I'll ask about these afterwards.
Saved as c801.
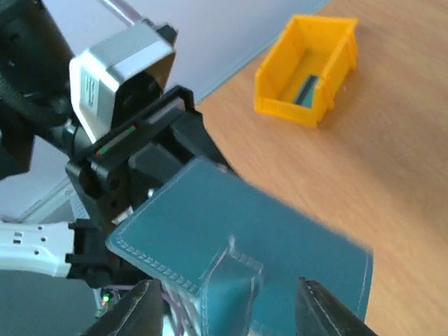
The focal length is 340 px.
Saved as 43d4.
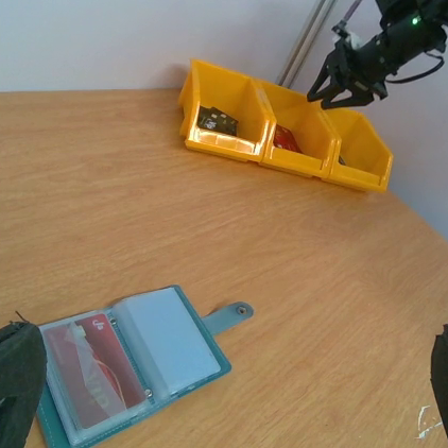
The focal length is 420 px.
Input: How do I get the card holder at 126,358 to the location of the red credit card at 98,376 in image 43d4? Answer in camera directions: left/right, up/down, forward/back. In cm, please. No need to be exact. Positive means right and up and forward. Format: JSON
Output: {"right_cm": -2, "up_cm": -1, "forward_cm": -2}
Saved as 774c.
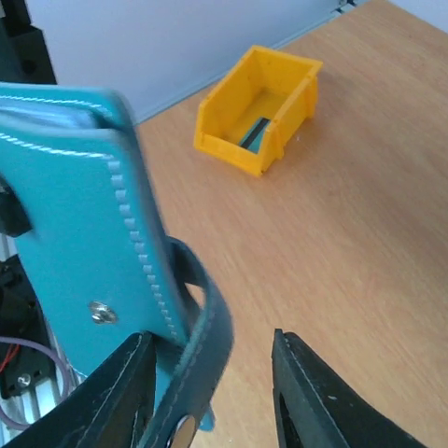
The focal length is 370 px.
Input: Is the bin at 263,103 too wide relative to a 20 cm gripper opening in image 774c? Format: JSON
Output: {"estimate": false}
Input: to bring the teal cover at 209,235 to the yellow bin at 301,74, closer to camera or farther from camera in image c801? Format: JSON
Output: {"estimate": "farther"}
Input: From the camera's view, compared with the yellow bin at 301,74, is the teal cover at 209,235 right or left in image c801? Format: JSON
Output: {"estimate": "left"}
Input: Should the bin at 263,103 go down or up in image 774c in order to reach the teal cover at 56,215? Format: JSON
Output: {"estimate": "down"}
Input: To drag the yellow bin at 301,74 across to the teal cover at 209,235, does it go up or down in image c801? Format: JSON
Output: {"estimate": "down"}
